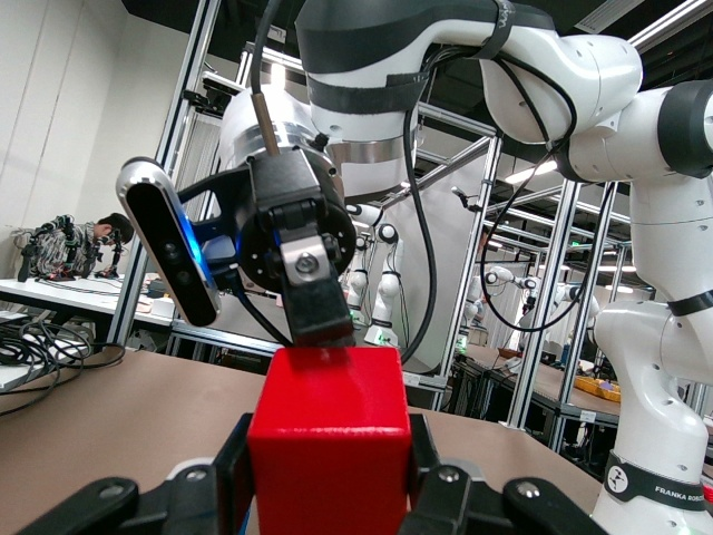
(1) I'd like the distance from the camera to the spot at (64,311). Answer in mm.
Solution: 1611 mm
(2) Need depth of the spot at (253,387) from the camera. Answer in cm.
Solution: 108.5 cm
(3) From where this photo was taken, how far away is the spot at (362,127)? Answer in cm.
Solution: 33.9 cm
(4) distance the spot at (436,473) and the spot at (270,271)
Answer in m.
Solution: 0.111 m
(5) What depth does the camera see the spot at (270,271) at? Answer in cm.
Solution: 19.1 cm
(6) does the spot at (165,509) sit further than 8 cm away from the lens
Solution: yes
